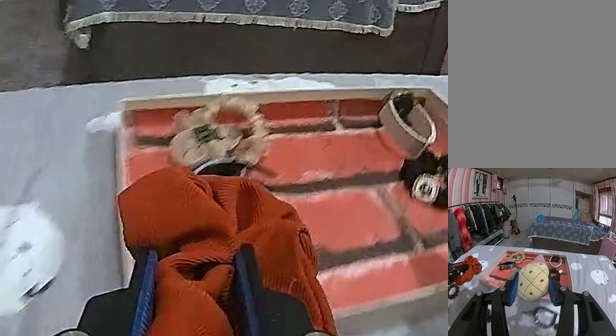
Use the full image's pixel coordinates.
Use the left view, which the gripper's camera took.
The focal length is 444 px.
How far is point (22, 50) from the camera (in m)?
2.367
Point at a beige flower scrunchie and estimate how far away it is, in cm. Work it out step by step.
Position in the image: (219, 136)
Endpoints: (174, 134), (267, 137)
Apparent size = √((267 - 174)² + (137 - 134)²) = 93 px
Physical size ≈ 7.9 cm
Depth = focal length · physical size / apparent size = 444 · 7.9 / 93 = 37.7 cm
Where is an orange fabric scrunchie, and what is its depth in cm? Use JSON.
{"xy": [216, 261], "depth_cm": 11.6}
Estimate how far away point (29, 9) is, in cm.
295.0
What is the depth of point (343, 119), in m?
0.433
